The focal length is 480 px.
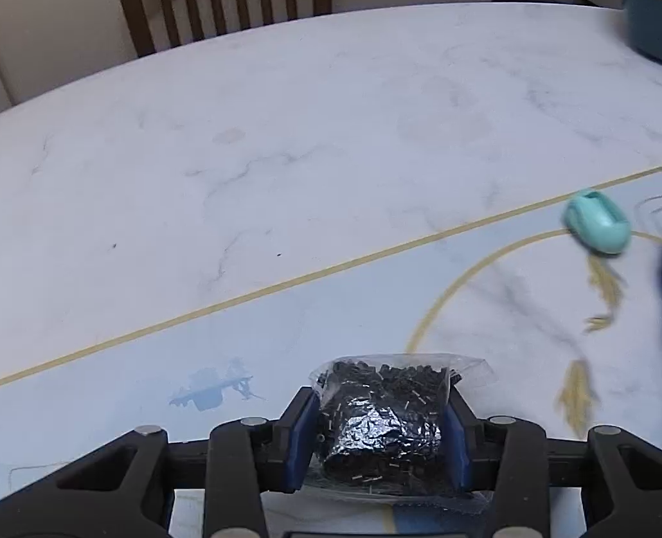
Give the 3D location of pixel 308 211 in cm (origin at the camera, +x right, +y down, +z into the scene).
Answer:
(-1.2, -3.1, 25.8)

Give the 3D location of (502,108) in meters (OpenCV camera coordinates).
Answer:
(0.120, -0.115, 0.315)

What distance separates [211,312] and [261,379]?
0.044m

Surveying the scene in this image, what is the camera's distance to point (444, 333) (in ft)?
0.674

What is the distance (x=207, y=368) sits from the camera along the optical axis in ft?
0.664

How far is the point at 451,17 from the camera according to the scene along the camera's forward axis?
42.4cm

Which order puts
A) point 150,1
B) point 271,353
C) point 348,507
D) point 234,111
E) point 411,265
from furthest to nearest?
point 150,1 → point 234,111 → point 411,265 → point 271,353 → point 348,507

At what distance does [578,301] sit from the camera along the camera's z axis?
210 mm

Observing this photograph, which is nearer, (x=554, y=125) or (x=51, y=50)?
(x=554, y=125)

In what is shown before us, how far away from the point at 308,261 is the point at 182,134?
0.150 m

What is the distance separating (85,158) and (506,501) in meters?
0.339

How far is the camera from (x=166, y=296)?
0.750ft

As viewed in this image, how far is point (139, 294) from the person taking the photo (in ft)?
0.757

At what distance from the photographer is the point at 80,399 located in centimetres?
19.5

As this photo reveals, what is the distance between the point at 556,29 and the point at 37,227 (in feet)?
1.618

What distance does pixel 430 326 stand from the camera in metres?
0.208

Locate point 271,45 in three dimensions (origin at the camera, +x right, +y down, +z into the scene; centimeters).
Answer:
(-5.6, -19.7, 39.2)

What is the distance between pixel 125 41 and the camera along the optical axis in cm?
93.7

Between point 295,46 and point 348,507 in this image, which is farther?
point 295,46

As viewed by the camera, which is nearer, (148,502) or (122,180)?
(148,502)

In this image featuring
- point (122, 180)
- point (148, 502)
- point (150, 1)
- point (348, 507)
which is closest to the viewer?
point (148, 502)

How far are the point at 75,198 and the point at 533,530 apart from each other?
1.020 ft

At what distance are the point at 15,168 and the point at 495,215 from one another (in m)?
0.350
